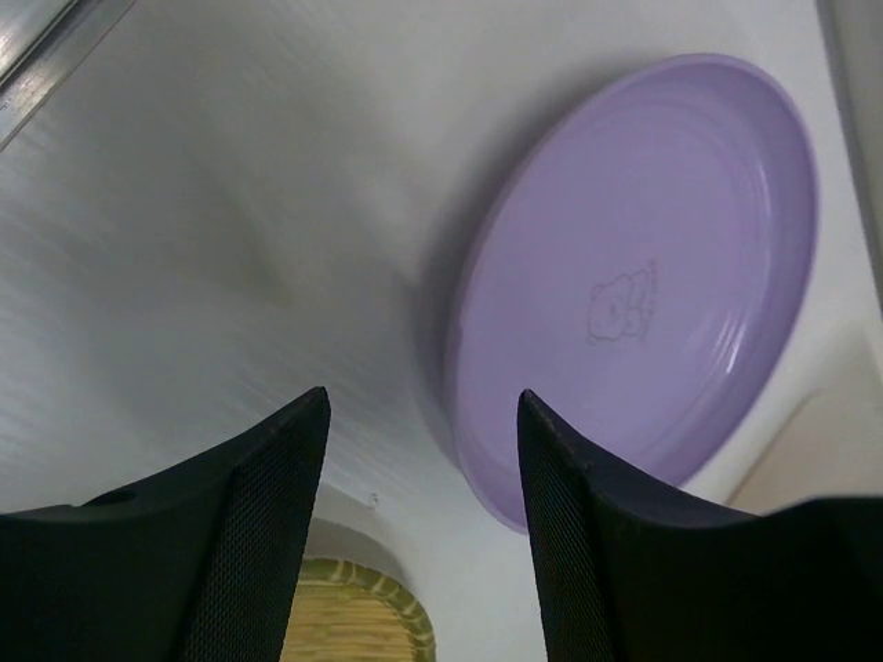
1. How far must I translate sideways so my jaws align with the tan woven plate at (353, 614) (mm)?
left by 27mm
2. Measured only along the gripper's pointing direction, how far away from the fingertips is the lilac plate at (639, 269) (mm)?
91mm
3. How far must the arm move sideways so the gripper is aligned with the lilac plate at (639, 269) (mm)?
right by 91mm
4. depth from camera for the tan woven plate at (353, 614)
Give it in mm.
204mm
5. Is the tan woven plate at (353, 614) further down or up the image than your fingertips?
down
